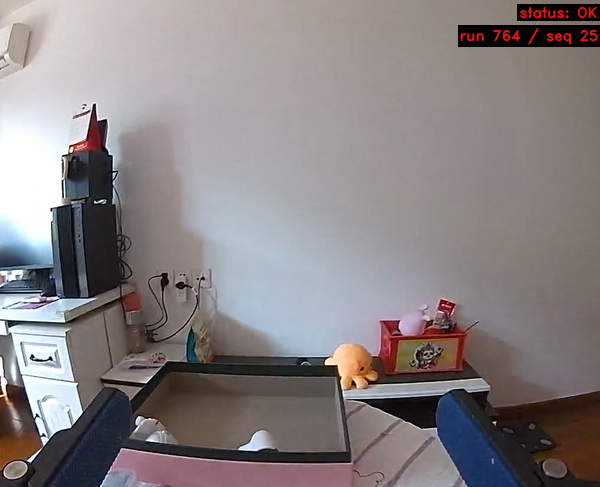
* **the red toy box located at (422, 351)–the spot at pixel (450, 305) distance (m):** 0.3
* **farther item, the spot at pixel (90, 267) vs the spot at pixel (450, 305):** spot at pixel (450, 305)
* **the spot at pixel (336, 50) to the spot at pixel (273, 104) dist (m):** 0.4
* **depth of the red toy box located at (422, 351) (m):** 1.3
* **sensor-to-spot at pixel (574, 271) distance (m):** 1.5
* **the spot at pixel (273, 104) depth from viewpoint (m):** 1.5
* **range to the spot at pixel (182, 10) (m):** 1.5
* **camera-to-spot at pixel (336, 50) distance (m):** 1.5
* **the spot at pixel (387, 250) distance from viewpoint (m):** 1.5
